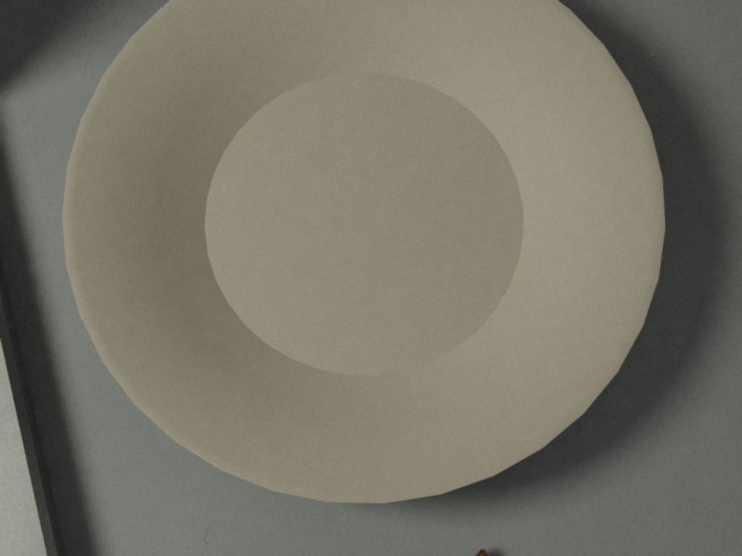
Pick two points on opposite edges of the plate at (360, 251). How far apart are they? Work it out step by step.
Physical size ≈ 15.7 cm
Opposite edges: (65, 251), (661, 251)
Apparent size = 661 - 65 = 596 px
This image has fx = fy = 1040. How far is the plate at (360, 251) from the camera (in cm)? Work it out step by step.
Distance from the camera = focal length × physical size / apparent size = 1040 × 15.7 / 596 = 27.4 cm
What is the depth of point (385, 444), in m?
0.267
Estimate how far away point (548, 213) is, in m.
0.291
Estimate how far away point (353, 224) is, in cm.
29.3
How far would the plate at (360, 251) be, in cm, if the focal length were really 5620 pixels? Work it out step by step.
Distance from the camera = focal length × physical size / apparent size = 5620 × 15.7 / 596 = 148.0 cm
